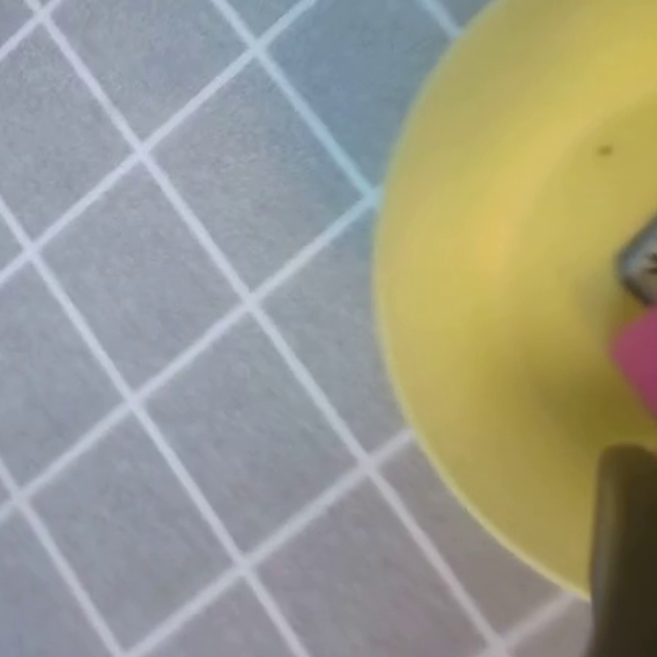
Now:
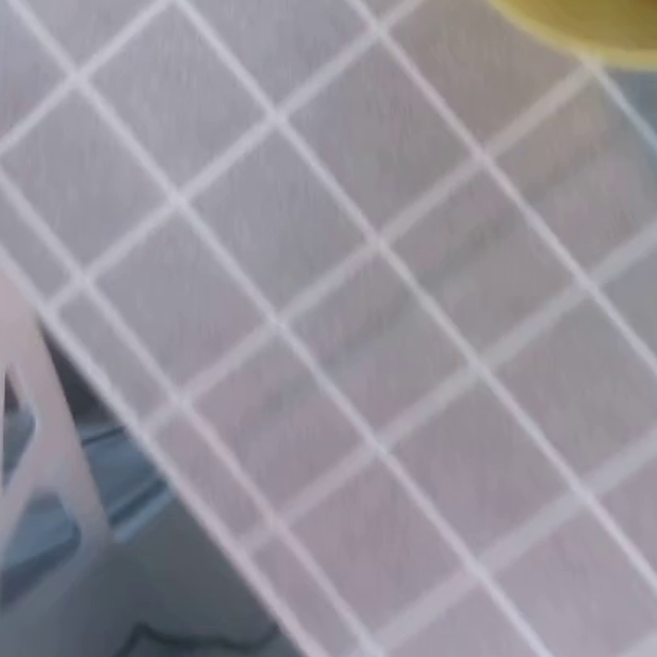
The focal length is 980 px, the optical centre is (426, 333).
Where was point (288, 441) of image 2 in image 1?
out of view
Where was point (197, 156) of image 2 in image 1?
[153, 612]
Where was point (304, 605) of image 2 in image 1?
out of view
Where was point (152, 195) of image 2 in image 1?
[98, 655]
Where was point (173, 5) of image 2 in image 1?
[137, 422]
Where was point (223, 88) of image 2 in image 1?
[188, 529]
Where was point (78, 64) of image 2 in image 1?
[27, 484]
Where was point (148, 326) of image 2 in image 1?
out of view
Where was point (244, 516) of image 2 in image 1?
out of view
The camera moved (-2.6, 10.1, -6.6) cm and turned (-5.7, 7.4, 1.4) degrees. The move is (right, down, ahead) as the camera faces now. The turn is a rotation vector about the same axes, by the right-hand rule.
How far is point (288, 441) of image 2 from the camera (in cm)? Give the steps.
In image 1: out of view, so can't triangulate
Depth ≈ 30.2 cm
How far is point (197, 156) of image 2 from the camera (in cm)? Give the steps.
In image 1: (153, 612)
Lens distortion: small
Without the rotation = (153, 612) rotated by (5.7, -7.4, -1.4) degrees = (25, 527)
Disparity in y = 527 − 156 = 371 px
Pixels from centre = 527 − 333 = 194 px
Depth = (focal length × move down − pixels from centre × move ahead) / disparity = (980 × 10.1 − 194 × (-6.6)) / 371 = (9898 − (-1280.4)) / 371 = 11178.4 / 371 = 30.1 cm
